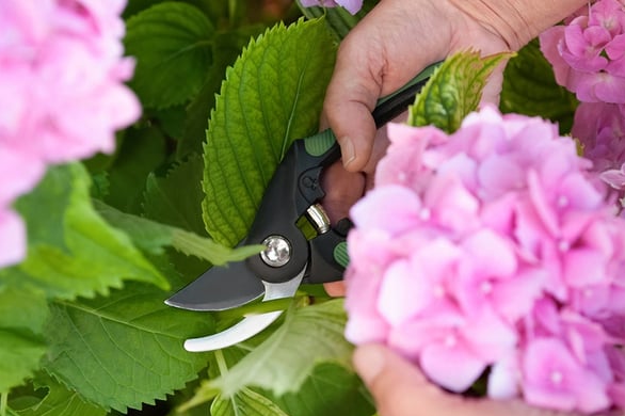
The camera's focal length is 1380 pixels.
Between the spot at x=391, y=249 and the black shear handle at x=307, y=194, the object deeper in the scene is the black shear handle at x=307, y=194.
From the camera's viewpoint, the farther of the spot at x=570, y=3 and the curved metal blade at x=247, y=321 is the spot at x=570, y=3.
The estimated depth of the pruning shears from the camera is 67.9 centimetres.
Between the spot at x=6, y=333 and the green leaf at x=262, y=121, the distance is 17.1 centimetres.
